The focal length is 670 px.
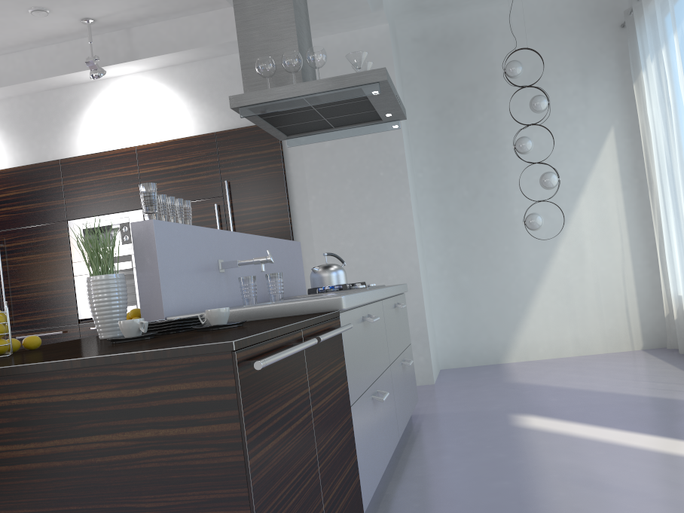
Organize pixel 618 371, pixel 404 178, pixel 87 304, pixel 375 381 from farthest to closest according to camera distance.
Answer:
pixel 87 304
pixel 404 178
pixel 618 371
pixel 375 381

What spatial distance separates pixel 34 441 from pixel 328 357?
0.98 meters

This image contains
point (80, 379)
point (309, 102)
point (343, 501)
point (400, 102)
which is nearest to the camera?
point (80, 379)

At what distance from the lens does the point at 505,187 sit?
6.54 metres

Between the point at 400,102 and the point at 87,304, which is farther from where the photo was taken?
the point at 87,304

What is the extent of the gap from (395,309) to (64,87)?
4.39m

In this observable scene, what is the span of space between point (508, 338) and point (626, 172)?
1936mm

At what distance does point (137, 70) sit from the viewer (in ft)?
20.9

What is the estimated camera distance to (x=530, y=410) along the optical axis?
4259mm

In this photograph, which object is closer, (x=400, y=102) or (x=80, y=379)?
(x=80, y=379)

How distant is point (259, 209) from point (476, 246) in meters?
2.16

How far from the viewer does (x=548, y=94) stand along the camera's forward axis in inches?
255

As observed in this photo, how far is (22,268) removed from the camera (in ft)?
21.5

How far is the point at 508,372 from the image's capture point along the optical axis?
5921mm

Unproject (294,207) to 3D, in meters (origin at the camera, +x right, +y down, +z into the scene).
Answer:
(-0.43, -0.44, 6.08)

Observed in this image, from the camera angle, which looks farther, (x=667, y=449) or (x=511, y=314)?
(x=511, y=314)

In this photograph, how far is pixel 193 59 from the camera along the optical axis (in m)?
6.24

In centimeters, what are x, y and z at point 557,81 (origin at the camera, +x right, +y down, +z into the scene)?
(208, -169, 646)

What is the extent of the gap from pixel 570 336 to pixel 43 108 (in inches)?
220

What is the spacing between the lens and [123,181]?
6365 millimetres

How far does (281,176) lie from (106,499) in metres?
4.72

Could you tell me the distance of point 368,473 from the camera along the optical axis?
265cm

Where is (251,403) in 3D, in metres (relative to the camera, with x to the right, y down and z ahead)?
(-0.20, 0.33, 1.50)
